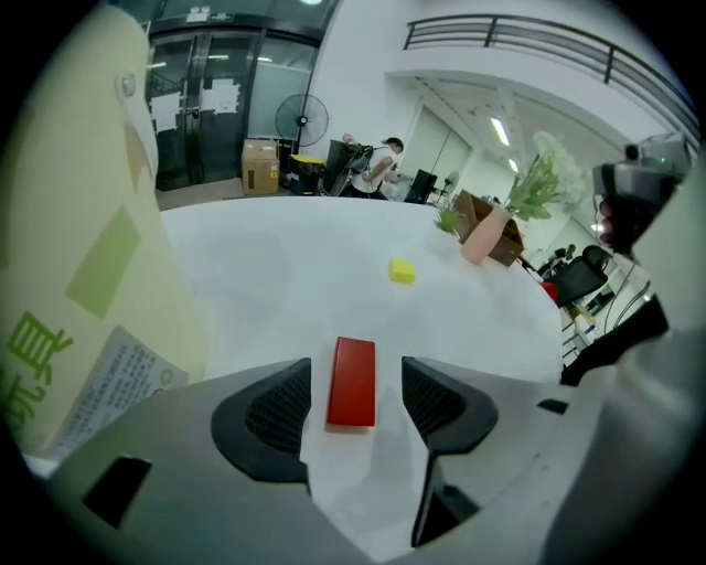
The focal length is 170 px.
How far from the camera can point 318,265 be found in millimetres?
200

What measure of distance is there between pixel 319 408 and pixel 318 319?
0.075 m

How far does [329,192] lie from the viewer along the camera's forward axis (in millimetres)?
2526

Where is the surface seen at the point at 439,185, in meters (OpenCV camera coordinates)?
(2.831, -3.263, 4.965)

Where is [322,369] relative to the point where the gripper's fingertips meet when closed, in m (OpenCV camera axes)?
(-0.035, 0.017, 0.010)

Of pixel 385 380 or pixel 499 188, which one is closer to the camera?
pixel 385 380

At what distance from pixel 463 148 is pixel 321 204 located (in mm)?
6922

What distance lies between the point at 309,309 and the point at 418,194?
4909 millimetres

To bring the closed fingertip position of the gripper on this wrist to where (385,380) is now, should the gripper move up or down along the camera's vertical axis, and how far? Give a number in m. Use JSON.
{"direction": "down", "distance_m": 0.030}

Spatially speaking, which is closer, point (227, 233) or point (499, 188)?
point (227, 233)

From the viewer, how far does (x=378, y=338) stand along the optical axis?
0.152m

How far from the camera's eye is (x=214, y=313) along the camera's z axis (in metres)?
0.121

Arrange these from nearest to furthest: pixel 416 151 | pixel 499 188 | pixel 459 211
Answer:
pixel 459 211 → pixel 416 151 → pixel 499 188

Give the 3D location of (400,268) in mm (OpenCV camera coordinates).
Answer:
(57, -15, 213)

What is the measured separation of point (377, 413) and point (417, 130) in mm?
4985

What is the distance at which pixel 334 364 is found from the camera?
113 mm

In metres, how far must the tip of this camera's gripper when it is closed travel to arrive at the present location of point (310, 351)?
0.050

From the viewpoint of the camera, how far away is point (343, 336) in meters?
0.145

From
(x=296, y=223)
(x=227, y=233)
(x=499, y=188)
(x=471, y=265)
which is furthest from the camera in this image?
(x=499, y=188)

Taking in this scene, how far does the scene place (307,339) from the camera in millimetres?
134

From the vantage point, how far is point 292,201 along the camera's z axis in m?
0.307

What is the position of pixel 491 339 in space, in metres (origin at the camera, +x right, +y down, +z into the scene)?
(0.179, 0.080, 0.181)

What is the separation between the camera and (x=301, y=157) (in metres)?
1.945

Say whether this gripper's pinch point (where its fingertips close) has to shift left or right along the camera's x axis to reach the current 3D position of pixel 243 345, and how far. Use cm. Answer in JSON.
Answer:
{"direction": "left", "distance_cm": 10.0}

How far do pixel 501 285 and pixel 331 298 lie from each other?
36.5 centimetres

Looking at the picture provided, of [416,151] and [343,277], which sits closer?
[343,277]

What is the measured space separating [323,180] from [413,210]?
2.609m
